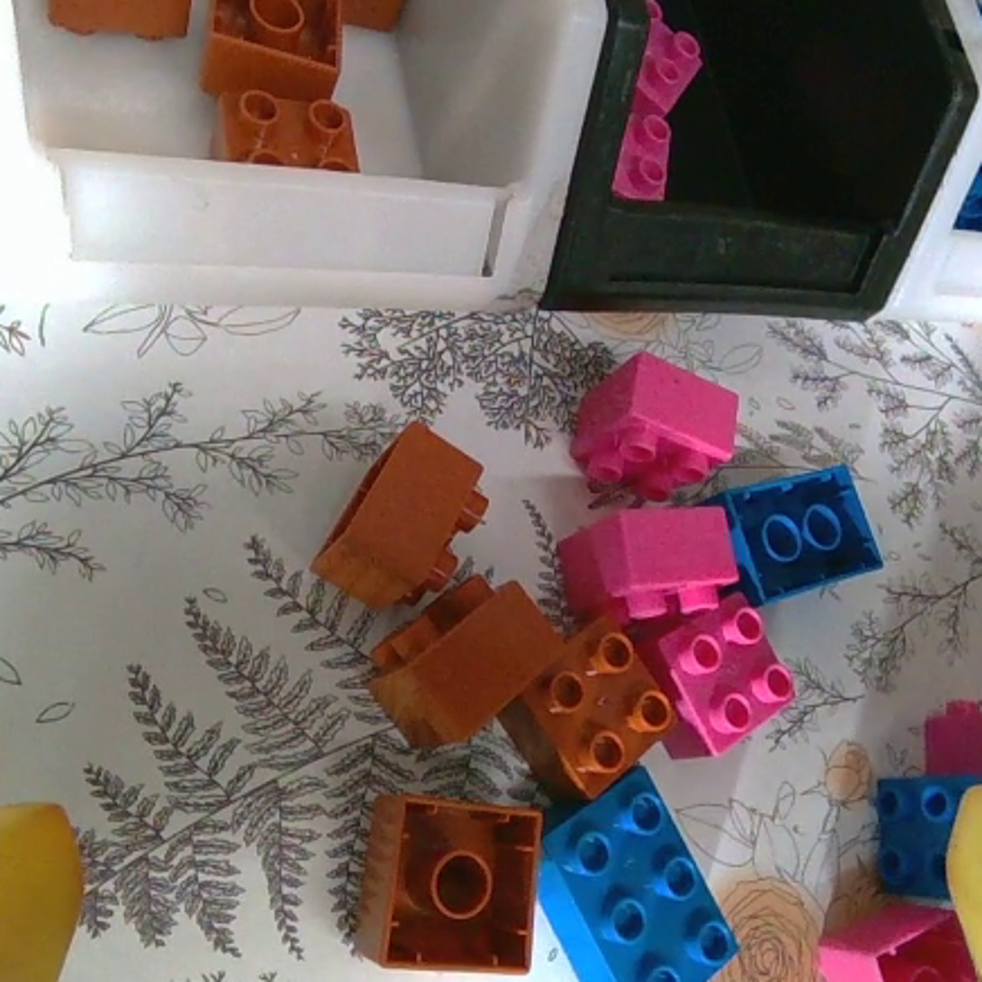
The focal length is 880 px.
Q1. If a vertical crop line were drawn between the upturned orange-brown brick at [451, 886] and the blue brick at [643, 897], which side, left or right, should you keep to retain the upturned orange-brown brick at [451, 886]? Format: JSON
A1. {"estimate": "left"}

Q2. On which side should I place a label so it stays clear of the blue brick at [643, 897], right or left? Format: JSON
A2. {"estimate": "left"}

